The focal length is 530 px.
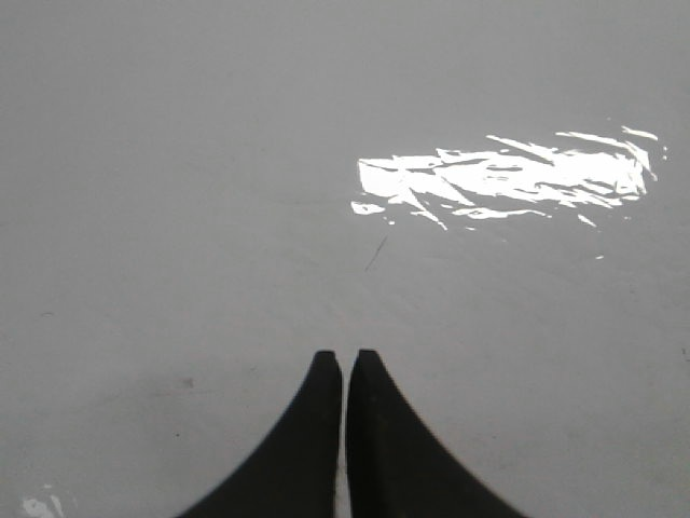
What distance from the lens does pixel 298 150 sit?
23.3 centimetres

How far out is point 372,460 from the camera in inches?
2.96

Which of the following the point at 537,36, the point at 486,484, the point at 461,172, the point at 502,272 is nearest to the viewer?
the point at 486,484

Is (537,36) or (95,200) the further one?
(537,36)

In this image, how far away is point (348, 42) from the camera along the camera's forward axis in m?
0.254

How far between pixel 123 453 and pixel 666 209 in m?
0.230

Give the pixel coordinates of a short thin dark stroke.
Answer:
(375, 255)

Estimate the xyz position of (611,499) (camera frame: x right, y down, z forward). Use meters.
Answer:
(0.088, 0.086, 0.177)

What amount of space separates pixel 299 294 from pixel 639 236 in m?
0.139

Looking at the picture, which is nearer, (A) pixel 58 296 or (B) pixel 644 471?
(B) pixel 644 471

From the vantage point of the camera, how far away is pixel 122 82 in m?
0.246

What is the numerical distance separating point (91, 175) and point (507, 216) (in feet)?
0.581

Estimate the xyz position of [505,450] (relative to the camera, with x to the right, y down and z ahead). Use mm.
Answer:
(54, 73, 183)

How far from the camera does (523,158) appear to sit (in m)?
0.233

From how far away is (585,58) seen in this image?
0.250 meters

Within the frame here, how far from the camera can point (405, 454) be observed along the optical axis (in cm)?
7.5

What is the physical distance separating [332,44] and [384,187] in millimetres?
79

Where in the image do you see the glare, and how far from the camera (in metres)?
(506, 179), 0.229 metres

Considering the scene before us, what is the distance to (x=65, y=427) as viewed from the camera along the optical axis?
0.629 feet
